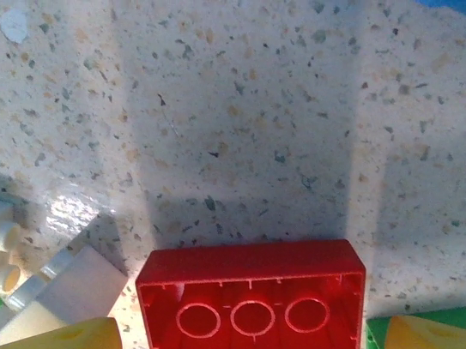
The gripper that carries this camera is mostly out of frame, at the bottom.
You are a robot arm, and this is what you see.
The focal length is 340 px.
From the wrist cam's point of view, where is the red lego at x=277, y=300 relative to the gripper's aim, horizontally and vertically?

0.3 inches right, then 0.1 inches up

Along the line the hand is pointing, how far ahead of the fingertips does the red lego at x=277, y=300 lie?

0.4 inches

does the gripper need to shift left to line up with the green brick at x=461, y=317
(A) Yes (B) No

B

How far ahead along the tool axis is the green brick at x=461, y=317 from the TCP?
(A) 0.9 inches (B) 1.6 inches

A

